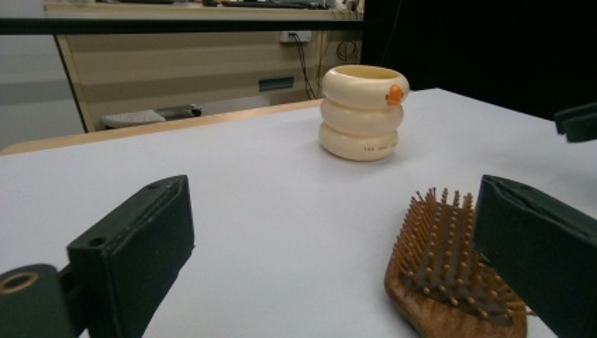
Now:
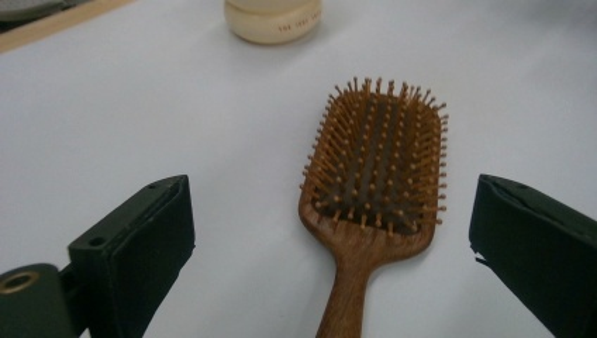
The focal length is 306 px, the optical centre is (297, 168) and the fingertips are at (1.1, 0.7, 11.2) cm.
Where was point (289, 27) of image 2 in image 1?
[372, 148]
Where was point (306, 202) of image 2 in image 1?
[392, 276]
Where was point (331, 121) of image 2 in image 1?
[415, 216]
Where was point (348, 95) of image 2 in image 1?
[429, 200]
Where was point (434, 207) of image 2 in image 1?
[524, 304]
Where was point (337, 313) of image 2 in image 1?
out of view
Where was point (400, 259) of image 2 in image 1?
out of view
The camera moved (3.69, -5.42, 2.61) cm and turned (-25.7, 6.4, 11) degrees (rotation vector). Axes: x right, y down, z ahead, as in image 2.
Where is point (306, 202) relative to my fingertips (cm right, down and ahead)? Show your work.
In image 1: (392, 276)
Lens distortion: small
With the camera's turn undone = (392, 276) rotated by (25.7, -6.4, -11) degrees = (357, 119)
Parallax in y = 119 - 202 = -83 px
Pixels from centre = 119 - 168 = -49 px
Depth = (focal length * move down - pixels from centre * move ahead) / parallax = (306 * (-5.42) - (-49) * 2.61) / (-83) = (-1658.52 - (-127.89)) / (-83) = -1530.63 / (-83) = 18.4 cm
Right of the camera = (x - centre x) * depth / focal length = (306 - 297) * 18.4 / 306 = 0.5 cm
Down from the camera = (y - centre y) * depth / focal length = (202 - 168) * 18.4 / 306 = 2.0 cm
From the fingertips = (right, down, depth) - fingertips = (0.5, 2.0, 18.4) - (1.1, 0.7, 11.2) = (-0.6, 1.3, 7.2) cm
Would closing now pinch that exact spot? no
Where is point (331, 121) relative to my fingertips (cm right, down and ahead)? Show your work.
In image 1: (415, 216)
Lens distortion: small
With the camera's turn undone = (415, 216) rotated by (25.7, -6.4, -11) degrees = (375, 56)
Parallax in y = 56 - 121 = -65 px
Pixels from centre = 56 - 168 = -112 px
Depth = (focal length * move down - pixels from centre * move ahead) / parallax = (306 * (-5.42) - (-112) * 2.61) / (-65) = (-1658.52 - (-292.32)) / (-65) = -1366.2 / (-65) = 21.0 cm
Right of the camera = (x - centre x) * depth / focal length = (331 - 297) * 21.0 / 306 = 2.3 cm
Down from the camera = (y - centre y) * depth / focal length = (121 - 168) * 21.0 / 306 = -3.2 cm
From the fingertips = (right, down, depth) - fingertips = (2.3, -3.2, 21.0) - (1.1, 0.7, 11.2) = (1.2, -3.9, 9.8) cm
Would closing now pinch that exact spot? no
